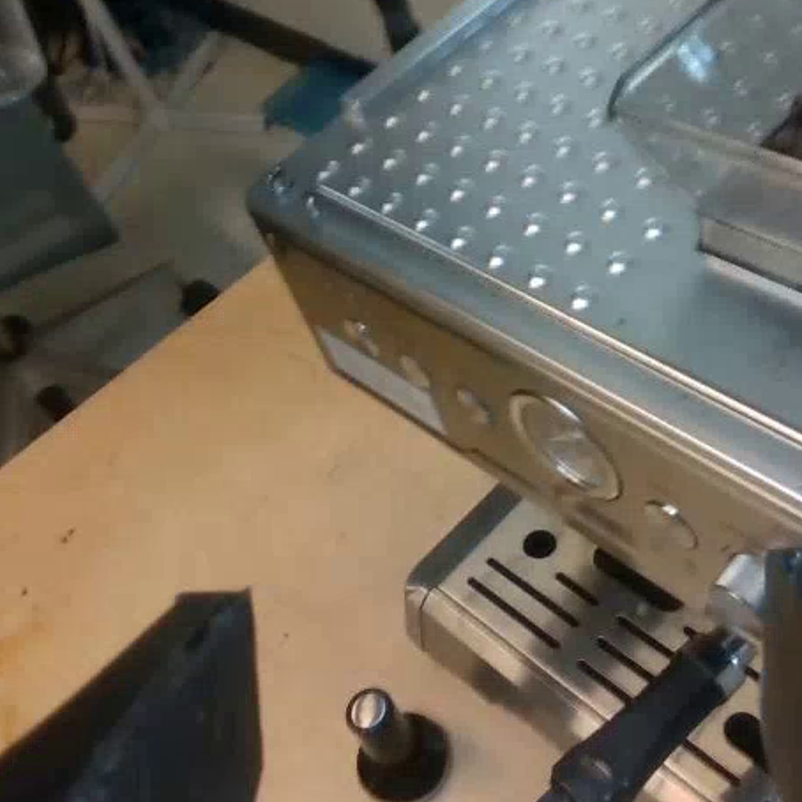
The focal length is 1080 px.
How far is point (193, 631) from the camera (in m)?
0.102
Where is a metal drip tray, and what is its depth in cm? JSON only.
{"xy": [520, 606], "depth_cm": 57.4}
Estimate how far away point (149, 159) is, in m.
2.418
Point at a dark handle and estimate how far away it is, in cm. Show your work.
Location: (603, 774)
Edge pixels: (622, 710), (669, 753)
Apparent span = √((669 - 622)² + (753 - 710)²) = 64 px
Physical span ≈ 2.3 cm
Depth = focal length · physical span / apparent span = 1080 · 2.3 / 64 = 38.8 cm
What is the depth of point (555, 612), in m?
0.568
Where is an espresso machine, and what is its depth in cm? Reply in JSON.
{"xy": [670, 232], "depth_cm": 33.7}
